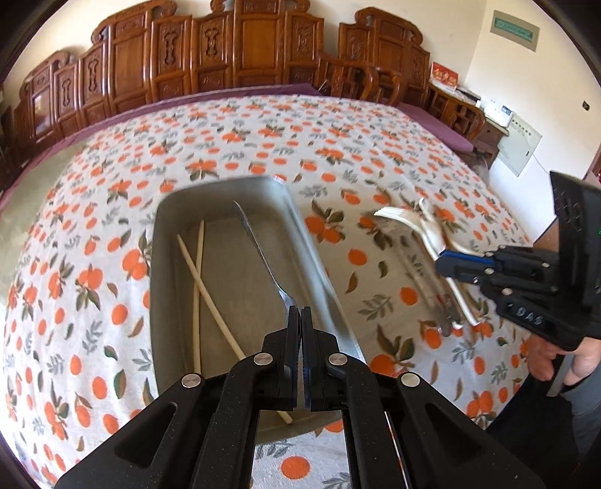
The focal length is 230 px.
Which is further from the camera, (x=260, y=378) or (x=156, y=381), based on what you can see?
(x=156, y=381)

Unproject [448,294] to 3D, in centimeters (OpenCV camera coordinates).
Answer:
(16.5, 4.3, 21.7)

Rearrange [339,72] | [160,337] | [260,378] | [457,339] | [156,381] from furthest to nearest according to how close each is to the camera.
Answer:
[339,72] → [457,339] → [160,337] → [156,381] → [260,378]

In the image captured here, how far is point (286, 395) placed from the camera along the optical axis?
6.3cm

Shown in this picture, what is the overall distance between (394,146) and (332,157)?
18.0 centimetres

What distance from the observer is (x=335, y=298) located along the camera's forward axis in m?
0.14

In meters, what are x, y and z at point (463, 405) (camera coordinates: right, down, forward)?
(0.158, 0.145, 0.146)

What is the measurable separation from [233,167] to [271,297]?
0.21 m

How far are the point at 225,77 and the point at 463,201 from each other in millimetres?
1189

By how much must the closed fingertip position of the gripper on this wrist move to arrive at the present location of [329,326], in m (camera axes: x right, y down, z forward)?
(0.022, 0.017, 0.034)

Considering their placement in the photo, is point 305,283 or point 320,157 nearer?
point 305,283

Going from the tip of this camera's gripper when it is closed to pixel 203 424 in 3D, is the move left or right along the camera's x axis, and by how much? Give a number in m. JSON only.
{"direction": "left", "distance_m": 0.029}

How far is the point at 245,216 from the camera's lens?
24.0cm

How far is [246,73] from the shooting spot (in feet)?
2.93

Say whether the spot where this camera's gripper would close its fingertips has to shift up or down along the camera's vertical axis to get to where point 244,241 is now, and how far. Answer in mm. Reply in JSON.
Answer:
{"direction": "up", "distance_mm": 49}

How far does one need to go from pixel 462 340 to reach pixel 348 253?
16.0cm

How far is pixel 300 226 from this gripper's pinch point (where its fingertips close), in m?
0.08

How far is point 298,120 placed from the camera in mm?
431

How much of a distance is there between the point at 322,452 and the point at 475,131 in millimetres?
1543

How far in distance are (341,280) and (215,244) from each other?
0.13 m

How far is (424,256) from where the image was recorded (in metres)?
0.25

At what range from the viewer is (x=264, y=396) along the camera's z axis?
6.2 centimetres

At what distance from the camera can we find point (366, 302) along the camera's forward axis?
20.5 cm

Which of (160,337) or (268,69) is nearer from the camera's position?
(160,337)

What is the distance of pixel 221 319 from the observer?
0.567 feet

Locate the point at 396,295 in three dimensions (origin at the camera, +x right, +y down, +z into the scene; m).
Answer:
(0.096, 0.039, 0.213)

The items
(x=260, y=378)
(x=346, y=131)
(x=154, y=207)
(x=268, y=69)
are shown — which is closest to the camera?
(x=260, y=378)
